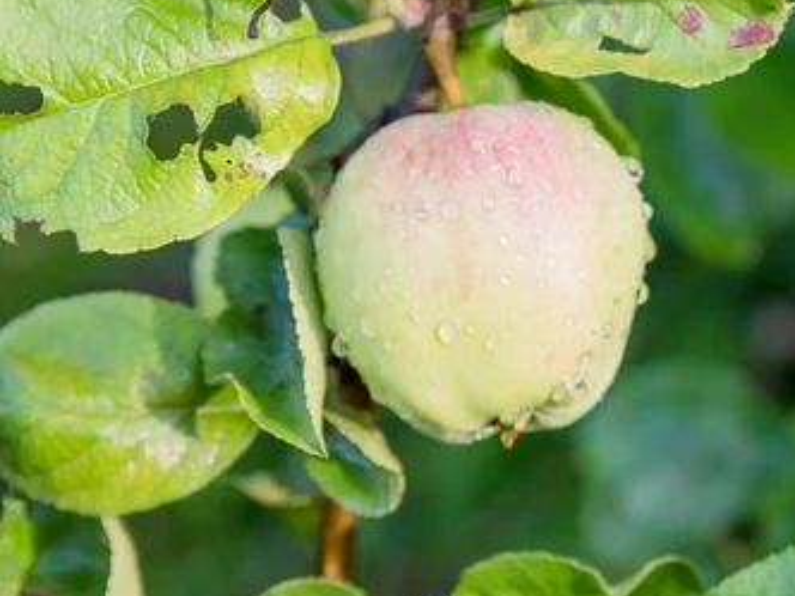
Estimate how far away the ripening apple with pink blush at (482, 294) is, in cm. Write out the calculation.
Endpoints: (507, 102), (507, 444)
Physical size ≈ 6.7 cm
Size in pixels = 444 - 102 = 342 px
Focal length ≈ 4290 px
Distance = focal length · physical size / size in pixels = 4290 · 6.7 / 342 = 84.0 cm
